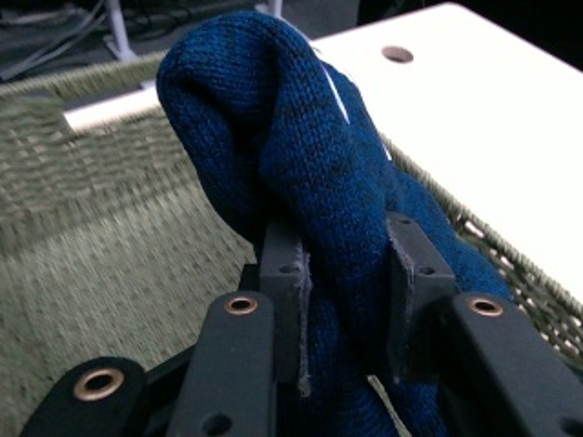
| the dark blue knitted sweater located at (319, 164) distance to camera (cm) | 8.3 |
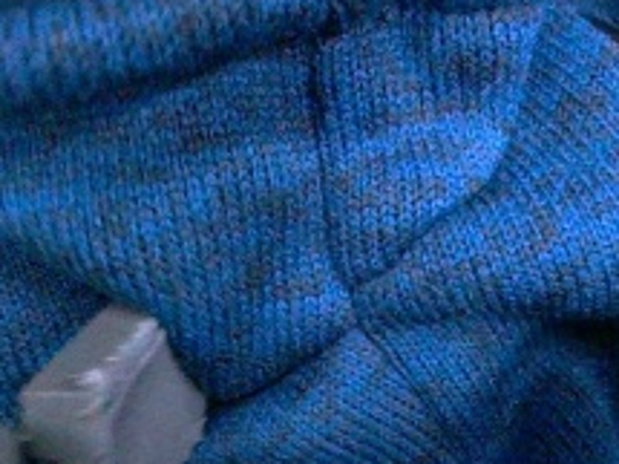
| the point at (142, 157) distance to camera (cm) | 8.0 |
